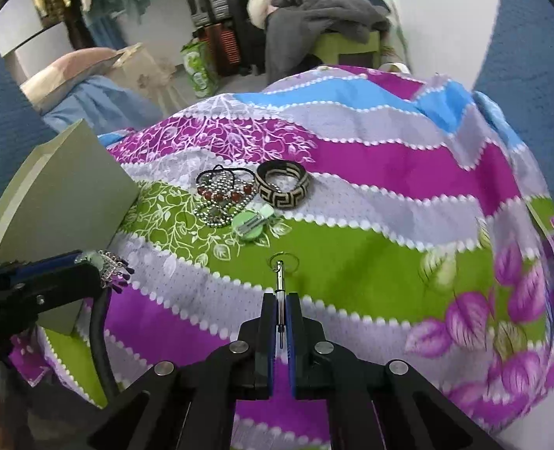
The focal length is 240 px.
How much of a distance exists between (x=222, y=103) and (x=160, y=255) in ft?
0.638

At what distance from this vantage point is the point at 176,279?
170 millimetres

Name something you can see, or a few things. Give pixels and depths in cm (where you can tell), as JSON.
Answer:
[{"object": "green clip", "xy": [252, 222], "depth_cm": 18.0}, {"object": "ring", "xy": [281, 274]}, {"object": "patterned cloth", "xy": [396, 161], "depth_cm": 20.3}, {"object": "woven key-pattern bangle", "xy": [283, 185]}]

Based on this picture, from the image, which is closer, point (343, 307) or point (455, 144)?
point (343, 307)

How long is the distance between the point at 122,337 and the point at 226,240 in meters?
0.118

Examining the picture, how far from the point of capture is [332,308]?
0.143m

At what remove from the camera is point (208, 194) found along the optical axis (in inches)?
8.12

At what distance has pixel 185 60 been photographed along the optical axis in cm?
106.7

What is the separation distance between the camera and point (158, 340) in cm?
14.2

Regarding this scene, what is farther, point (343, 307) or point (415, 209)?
point (415, 209)

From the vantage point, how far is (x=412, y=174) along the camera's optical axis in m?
0.195

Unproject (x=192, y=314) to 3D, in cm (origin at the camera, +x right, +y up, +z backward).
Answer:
(-5.9, -6.2, -15.2)

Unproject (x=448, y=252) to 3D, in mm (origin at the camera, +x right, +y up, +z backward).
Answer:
(131, -19, -149)

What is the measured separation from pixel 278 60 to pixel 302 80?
0.398m

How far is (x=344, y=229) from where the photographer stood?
0.172 metres

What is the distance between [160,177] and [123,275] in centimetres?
13.7

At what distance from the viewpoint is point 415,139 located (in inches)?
8.20

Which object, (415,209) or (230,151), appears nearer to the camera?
(415,209)
